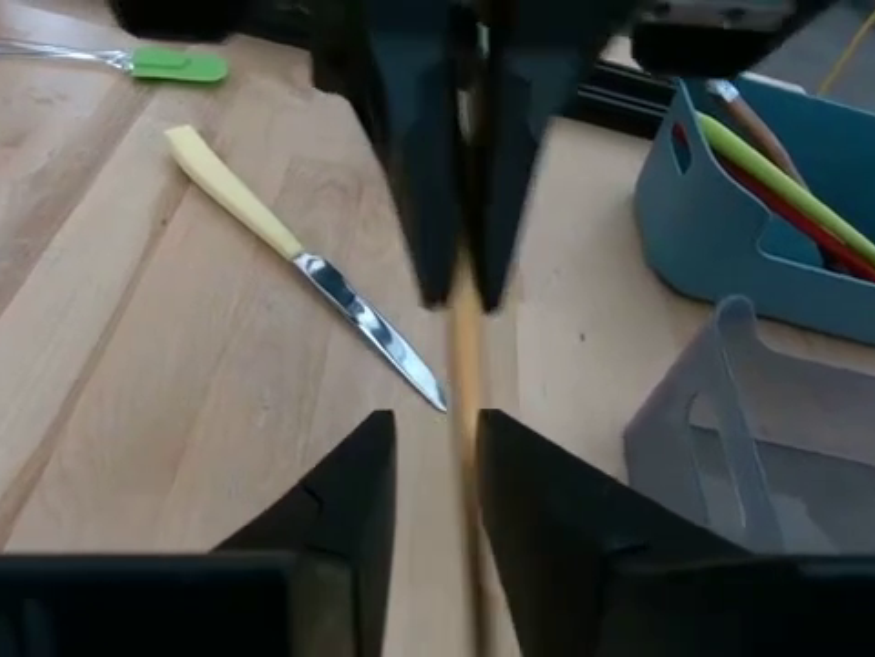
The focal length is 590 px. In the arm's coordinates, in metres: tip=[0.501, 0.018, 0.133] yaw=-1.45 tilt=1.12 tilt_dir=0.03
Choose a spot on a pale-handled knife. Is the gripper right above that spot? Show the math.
Pale-handled knife: pixel (205, 170)
Spot straight below the gripper: (338, 636)
Offset right in the picture ≈ -0.086 m
Offset up in the picture ≈ 0.220 m
Picture right, in the arm's axes = (cos(yaw), sin(yaw)) = (cos(-1.45), sin(-1.45)) = (0.121, -0.993)
Picture up, in the arm's axes = (-sin(yaw), cos(yaw)) = (0.993, 0.121)
Move = offset right × picture right + offset up × picture up = -0.086 × (0.121, -0.993) + 0.220 × (0.993, 0.121) = (0.208, 0.112) m
Target = tip + move = (0.501, 0.018) + (0.208, 0.112) = (0.709, 0.130) m
Length of the move = √(0.208² + 0.112²) = 0.236 m
Lined up (within 0.02 m)? 0.236 ≥ 0.02, so no
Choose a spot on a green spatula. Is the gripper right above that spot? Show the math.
Green spatula: pixel (152, 62)
Spot straight below the gripper: (338, 636)
Offset right in the picture ≈ -0.140 m
Offset up in the picture ≈ 0.324 m
Picture right, in the arm's axes = (cos(yaw), sin(yaw)) = (cos(-1.45), sin(-1.45)) = (0.121, -0.993)
Picture up, in the arm's axes = (-sin(yaw), cos(yaw)) = (0.993, 0.121)
Move = offset right × picture right + offset up × picture up = -0.140 × (0.121, -0.993) + 0.324 × (0.993, 0.121) = (0.305, 0.178) m
Target = tip + move = (0.501, 0.018) + (0.305, 0.178) = (0.806, 0.196) m
Length of the move = √(0.305² + 0.178²) = 0.353 m
Lined up (within 0.02 m)? 0.353 ≥ 0.02, so no
